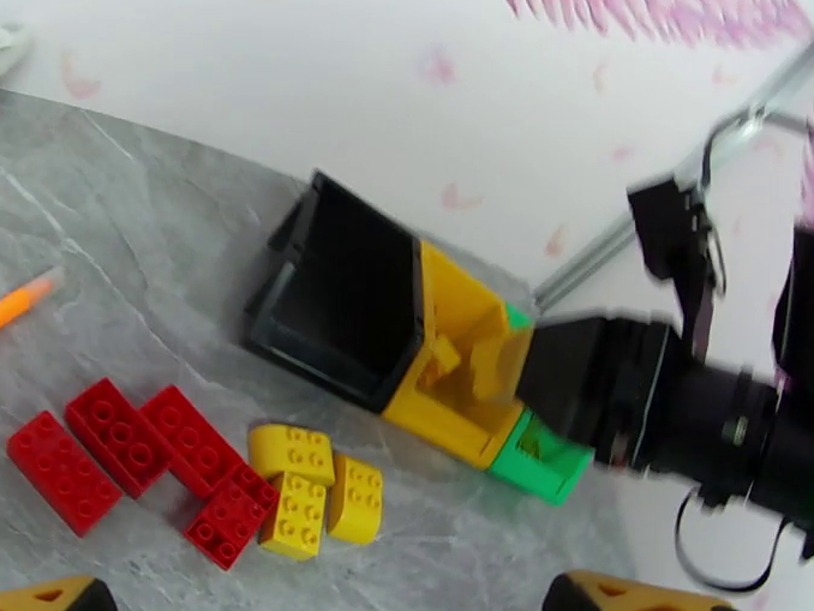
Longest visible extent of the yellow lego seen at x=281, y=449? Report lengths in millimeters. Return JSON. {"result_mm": 57}
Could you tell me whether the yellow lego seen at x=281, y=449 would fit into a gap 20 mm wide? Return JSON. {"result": false}
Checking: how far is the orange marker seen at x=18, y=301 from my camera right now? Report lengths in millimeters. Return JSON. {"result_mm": 269}
